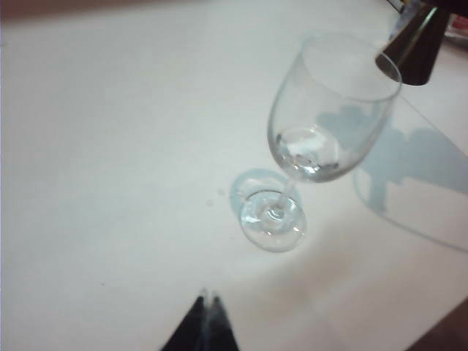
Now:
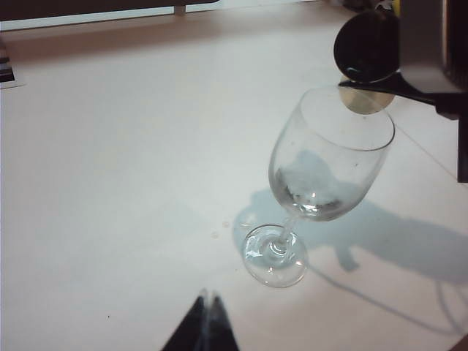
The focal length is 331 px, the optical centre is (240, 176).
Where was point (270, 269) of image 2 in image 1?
[269, 234]
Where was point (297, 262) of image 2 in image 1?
[295, 228]
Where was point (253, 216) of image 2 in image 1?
[250, 182]
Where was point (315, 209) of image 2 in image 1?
[315, 169]
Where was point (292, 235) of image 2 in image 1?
[290, 201]
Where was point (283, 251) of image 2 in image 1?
[281, 216]
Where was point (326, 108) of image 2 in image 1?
[327, 60]
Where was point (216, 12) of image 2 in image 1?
out of view
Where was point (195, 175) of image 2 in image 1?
[189, 141]
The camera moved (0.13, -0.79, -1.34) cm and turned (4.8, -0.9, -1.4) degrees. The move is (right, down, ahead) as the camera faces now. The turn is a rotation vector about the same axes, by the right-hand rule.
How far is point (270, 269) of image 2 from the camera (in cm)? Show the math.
Match in image 1: (269, 234)
Lens distortion: small
Without the rotation = (269, 234) rotated by (-4.8, 0.9, 1.4) degrees = (273, 264)
Shift in y = 264 - 269 = -5 px, too small to triangulate
Estimated depth ≈ 35.4 cm
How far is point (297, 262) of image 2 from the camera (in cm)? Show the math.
Match in image 1: (295, 228)
Lens distortion: small
Without the rotation = (295, 228) rotated by (-4.8, 0.9, 1.4) degrees = (300, 258)
Shift in y = 258 - 262 = -4 px, too small to triangulate
Estimated depth ≈ 36.4 cm
